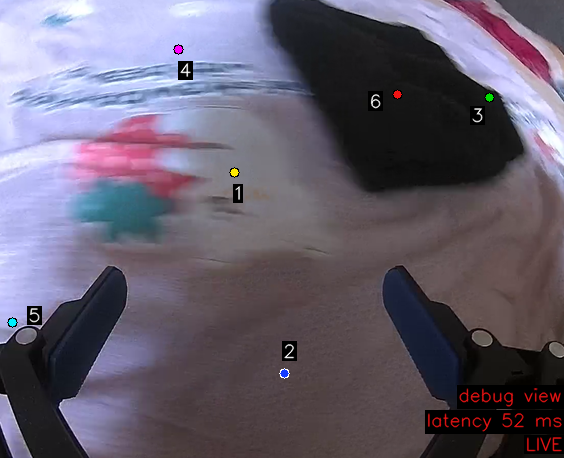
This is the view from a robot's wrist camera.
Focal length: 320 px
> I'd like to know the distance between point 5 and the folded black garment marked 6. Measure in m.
The distance of point 5 from the folded black garment marked 6 is about 0.277 m.
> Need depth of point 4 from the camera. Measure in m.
The camera is separated from point 4 by 0.254 m.
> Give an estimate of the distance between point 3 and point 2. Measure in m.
The distance from point 3 to point 2 is 0.278 m.
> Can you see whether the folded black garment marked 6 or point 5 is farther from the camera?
Of the folded black garment marked 6 and point 5, the one with the larger depth is the folded black garment marked 6.
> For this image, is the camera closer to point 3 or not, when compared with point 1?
no
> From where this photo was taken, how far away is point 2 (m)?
From the lens, point 2 is about 0.133 m away.
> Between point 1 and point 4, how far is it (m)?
A string stretched from point 4 to point 1 would measure 0.160 m.
